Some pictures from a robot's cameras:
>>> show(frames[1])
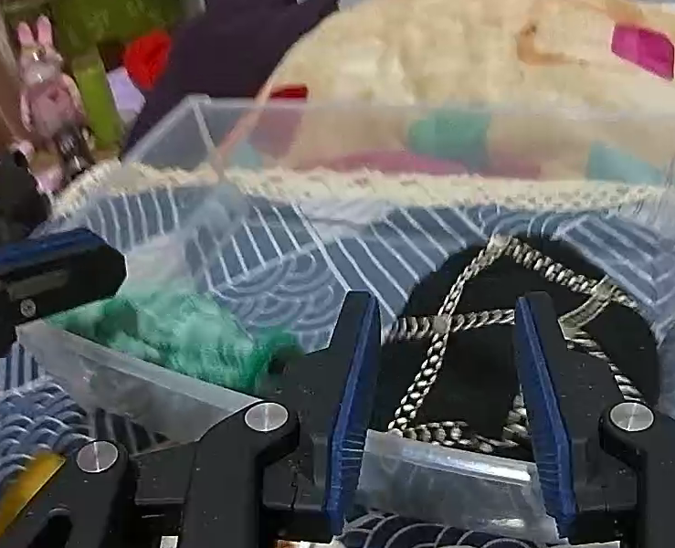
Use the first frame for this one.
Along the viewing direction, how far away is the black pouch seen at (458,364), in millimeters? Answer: Roughly 185 millimetres.
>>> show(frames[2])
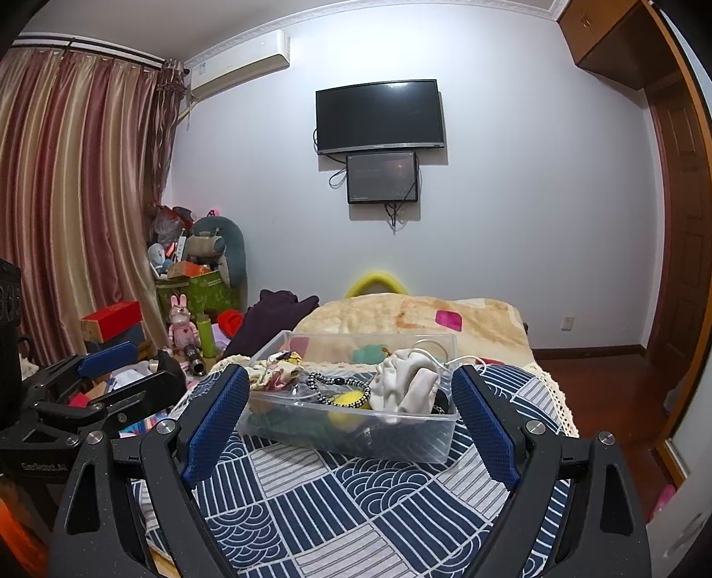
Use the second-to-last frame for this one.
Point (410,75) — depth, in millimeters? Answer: 633 millimetres or so.
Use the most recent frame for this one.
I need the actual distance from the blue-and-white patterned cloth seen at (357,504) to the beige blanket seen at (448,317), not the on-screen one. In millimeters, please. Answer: About 694 millimetres.
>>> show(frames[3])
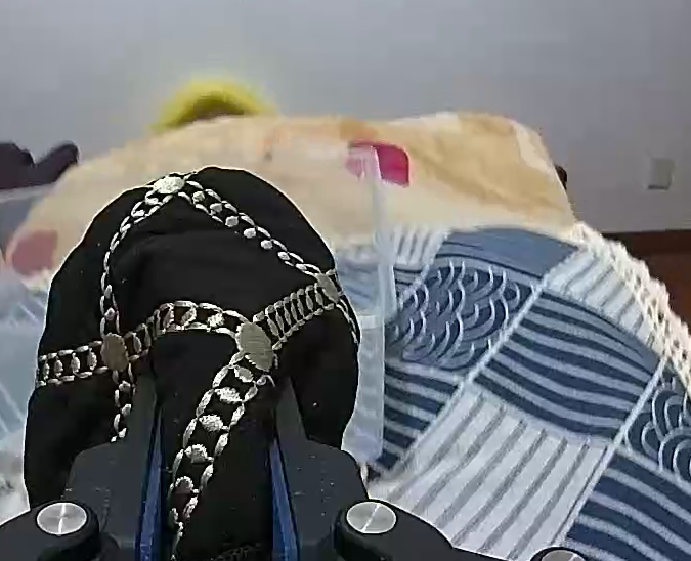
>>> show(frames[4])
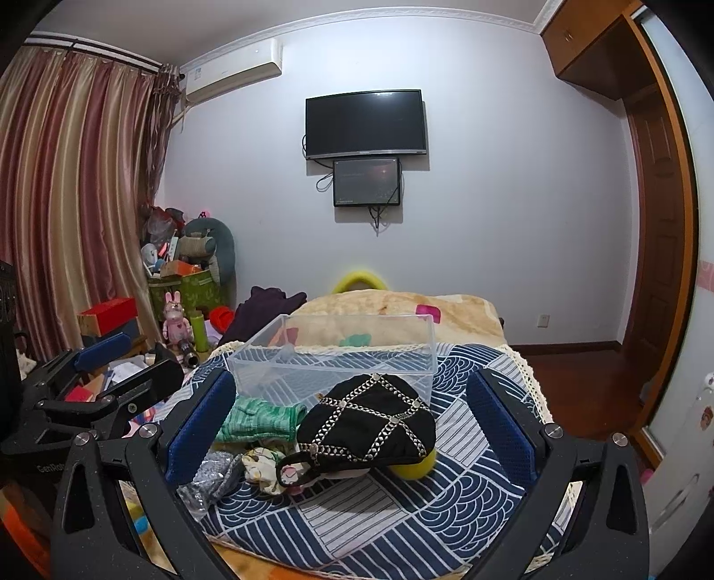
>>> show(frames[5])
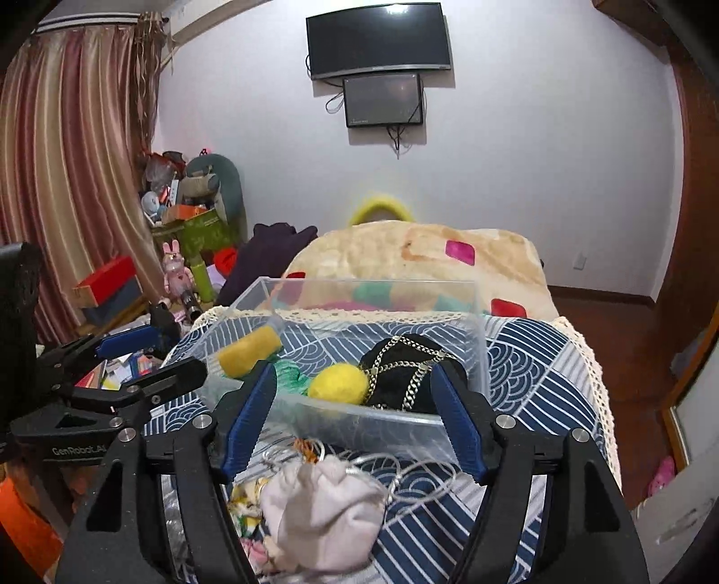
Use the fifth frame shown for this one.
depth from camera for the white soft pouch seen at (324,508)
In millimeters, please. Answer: I'd estimate 125 millimetres.
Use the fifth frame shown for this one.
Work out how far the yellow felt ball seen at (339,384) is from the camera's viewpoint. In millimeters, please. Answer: The yellow felt ball seen at (339,384) sits about 202 millimetres away.
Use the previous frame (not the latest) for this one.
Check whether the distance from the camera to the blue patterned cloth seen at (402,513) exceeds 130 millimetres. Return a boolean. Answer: true
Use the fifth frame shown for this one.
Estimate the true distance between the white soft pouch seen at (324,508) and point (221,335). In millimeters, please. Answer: Around 203 millimetres, point to point.
